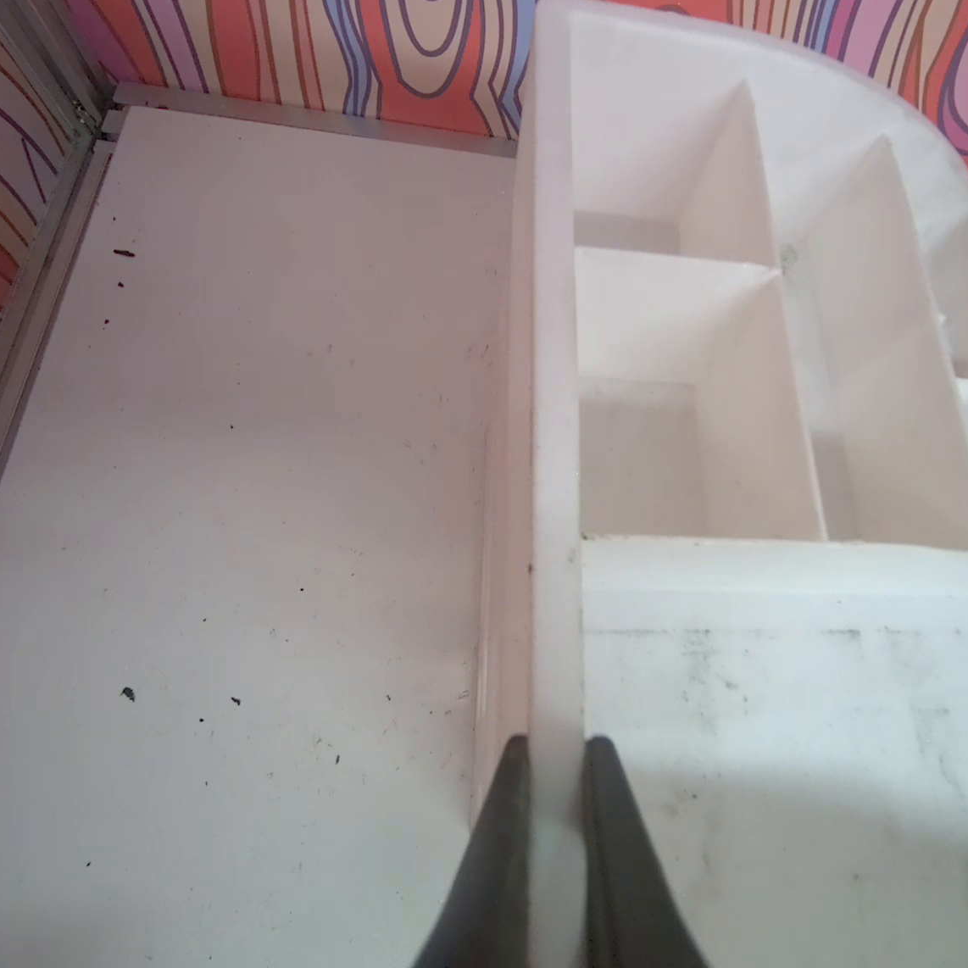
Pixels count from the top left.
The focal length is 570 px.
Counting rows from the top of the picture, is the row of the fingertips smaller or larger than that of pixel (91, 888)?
smaller
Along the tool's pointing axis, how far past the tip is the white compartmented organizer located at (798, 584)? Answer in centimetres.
about 5.9 centimetres
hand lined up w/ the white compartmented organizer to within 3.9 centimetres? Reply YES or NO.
NO
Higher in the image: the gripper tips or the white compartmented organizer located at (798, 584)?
the white compartmented organizer located at (798, 584)
